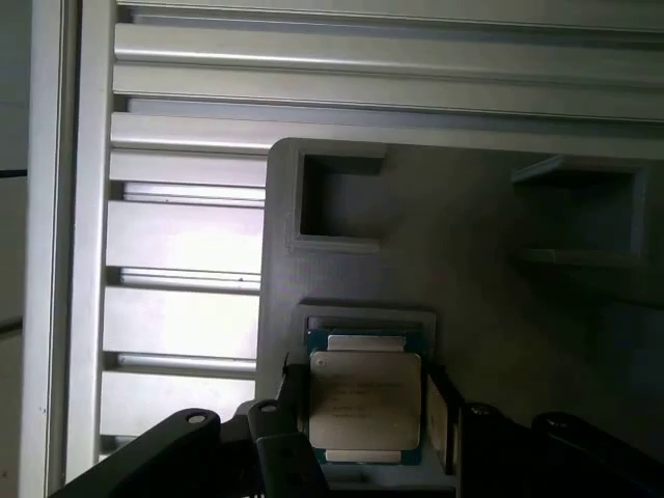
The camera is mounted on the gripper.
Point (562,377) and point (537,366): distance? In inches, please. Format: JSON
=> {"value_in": 0.5}
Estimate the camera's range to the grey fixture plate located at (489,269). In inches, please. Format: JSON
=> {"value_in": 7.1}
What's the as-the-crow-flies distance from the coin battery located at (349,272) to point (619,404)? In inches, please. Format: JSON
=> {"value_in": null}
